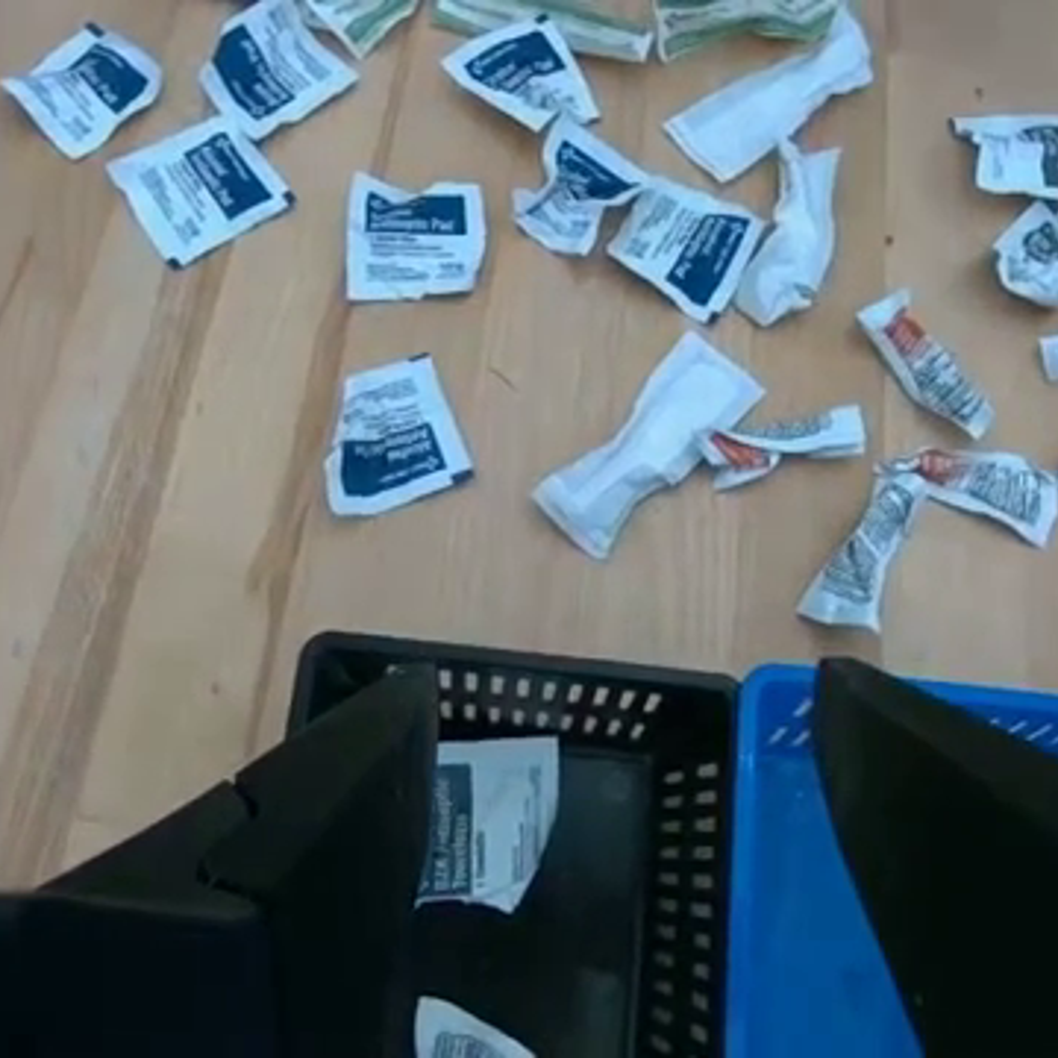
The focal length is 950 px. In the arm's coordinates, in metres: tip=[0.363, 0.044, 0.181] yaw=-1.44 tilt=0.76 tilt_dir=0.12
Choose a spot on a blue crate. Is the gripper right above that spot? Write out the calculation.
Blue crate: at (809, 980)
Where the gripper would land: (558, 839)
Gap right in the image ≈ 0.070 m
Gap up in the image ≈ -0.036 m
Image right, in the arm's axes = (cos(yaw), sin(yaw)) = (cos(-1.44), sin(-1.44)) = (0.130, -0.991)
Image up, in the arm's axes = (-sin(yaw), cos(yaw)) = (0.991, 0.130)
Move = gap right · image right + gap up · image up = 0.070 · (0.130, -0.991) + (-0.036) · (0.991, 0.130) = (-0.027, -0.074) m
Target = tip + move = (0.363, 0.044) + (-0.027, -0.074) = (0.336, -0.030) m
Length of the move = √((-0.027)² + (-0.074)²) = 0.079 m
Lined up (within 0.02 m)? 0.079 ≥ 0.02, so no
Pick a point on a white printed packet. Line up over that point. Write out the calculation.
White printed packet: at (921, 362)
Where the gripper would land: (558, 839)
Gap right in the image ≈ 0.127 m
Gap up in the image ≈ 0.159 m
Image right, in the arm's axes = (cos(yaw), sin(yaw)) = (cos(-1.44), sin(-1.44)) = (0.130, -0.991)
Image up, in the arm's axes = (-sin(yaw), cos(yaw)) = (0.991, 0.130)
Move = gap right · image right + gap up · image up = 0.127 · (0.130, -0.991) + 0.159 · (0.991, 0.130) = (0.174, -0.105) m
Target = tip + move = (0.363, 0.044) + (0.174, -0.105) = (0.537, -0.061) m
Length of the move = √(0.174² + (-0.105)²) = 0.203 m
Lined up already (within 0.02 m)? 0.203 ≥ 0.02, so no
